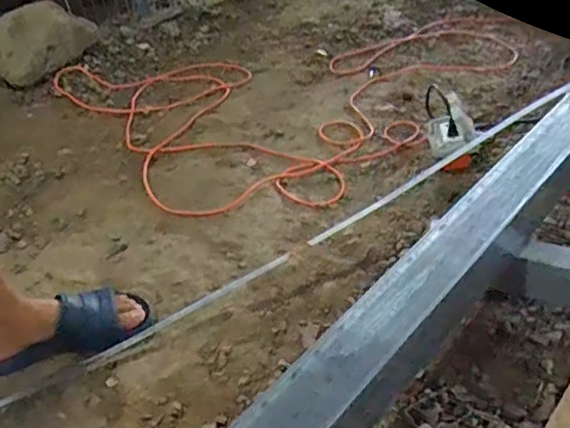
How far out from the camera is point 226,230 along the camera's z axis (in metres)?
1.08

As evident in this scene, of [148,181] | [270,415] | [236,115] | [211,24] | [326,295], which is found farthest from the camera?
[211,24]

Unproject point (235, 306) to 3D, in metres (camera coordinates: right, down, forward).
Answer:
(-0.083, 0.154, 0.933)

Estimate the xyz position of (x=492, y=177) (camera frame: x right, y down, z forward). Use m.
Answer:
(0.306, -0.054, 0.833)

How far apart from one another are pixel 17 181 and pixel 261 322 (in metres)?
0.76

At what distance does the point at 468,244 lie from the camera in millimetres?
716

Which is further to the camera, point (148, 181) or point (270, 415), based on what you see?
point (148, 181)

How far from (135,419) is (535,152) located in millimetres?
711

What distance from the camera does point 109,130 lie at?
4.777 ft

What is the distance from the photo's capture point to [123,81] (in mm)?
1669

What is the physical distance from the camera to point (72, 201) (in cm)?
122.8

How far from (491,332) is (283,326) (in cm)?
32.0

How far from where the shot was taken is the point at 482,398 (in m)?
0.77

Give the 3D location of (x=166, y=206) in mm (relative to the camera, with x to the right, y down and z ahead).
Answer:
(-243, -14, 1160)

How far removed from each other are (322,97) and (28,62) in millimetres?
874

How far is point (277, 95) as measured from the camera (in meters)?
1.56

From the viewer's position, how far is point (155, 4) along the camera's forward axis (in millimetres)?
2003

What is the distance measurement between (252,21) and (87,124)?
81.2 centimetres

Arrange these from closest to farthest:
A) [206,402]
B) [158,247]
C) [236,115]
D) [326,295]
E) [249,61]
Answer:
[206,402], [326,295], [158,247], [236,115], [249,61]

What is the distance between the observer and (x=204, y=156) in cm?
132.2

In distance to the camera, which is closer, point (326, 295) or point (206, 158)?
point (326, 295)

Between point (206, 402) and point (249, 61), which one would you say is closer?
point (206, 402)

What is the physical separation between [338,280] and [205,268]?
0.781 feet
